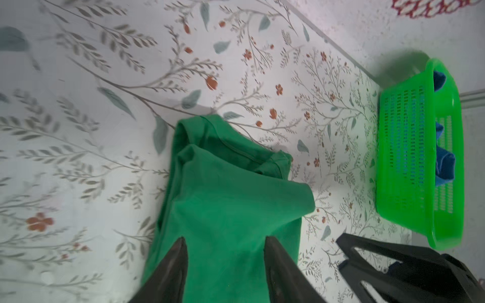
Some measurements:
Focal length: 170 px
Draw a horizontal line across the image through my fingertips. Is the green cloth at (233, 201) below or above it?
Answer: Above.
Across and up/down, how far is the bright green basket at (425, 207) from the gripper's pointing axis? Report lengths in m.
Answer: 0.379 metres to the right and 0.149 metres down.
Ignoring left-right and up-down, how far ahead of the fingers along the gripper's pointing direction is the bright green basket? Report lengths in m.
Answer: Approx. 0.177 metres.
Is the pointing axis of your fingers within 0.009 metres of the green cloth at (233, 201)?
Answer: No.
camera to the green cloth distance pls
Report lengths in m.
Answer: Approx. 0.152 metres.
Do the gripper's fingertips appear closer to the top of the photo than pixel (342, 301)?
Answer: Yes.
